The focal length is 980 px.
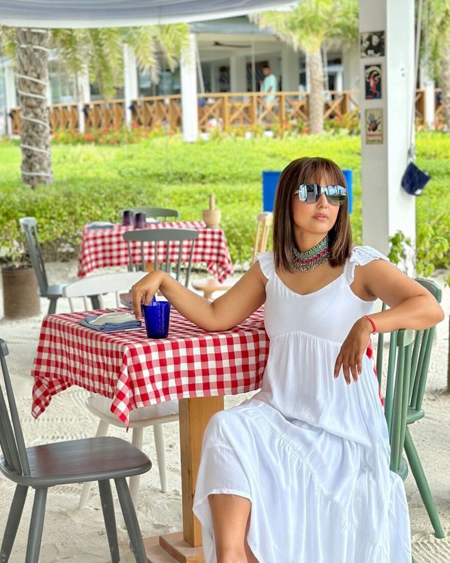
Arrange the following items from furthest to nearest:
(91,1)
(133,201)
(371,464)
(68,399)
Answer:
(133,201), (91,1), (68,399), (371,464)

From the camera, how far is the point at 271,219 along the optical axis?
713 cm

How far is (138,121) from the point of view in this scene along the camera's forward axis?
20.3 meters

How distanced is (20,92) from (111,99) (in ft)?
27.5

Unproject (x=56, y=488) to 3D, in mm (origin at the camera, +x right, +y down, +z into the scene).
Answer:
(-694, 851, 4053)

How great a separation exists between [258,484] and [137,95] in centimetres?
1969

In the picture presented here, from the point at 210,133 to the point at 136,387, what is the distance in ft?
52.5

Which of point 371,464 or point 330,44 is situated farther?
point 330,44

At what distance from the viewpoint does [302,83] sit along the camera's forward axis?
24527 millimetres

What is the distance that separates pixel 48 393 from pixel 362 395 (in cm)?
113

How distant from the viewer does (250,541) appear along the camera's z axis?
2.52 meters

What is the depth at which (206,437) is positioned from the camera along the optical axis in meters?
2.63

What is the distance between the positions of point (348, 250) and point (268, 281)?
0.86 ft

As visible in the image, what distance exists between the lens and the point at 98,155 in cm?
1664

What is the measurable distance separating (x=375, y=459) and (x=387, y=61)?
14.8 ft

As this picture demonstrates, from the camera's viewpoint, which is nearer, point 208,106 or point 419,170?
point 419,170

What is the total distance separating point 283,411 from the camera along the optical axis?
2.74m

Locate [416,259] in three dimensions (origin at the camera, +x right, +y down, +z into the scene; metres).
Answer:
(1.38, -0.16, 7.04)

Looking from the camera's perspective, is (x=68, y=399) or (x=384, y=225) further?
(x=384, y=225)

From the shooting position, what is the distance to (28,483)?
2831 millimetres

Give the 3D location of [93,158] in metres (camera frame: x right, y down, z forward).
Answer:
(-2.20, -2.06, 16.41)

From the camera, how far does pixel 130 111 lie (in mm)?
20530

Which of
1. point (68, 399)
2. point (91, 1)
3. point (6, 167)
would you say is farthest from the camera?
point (6, 167)
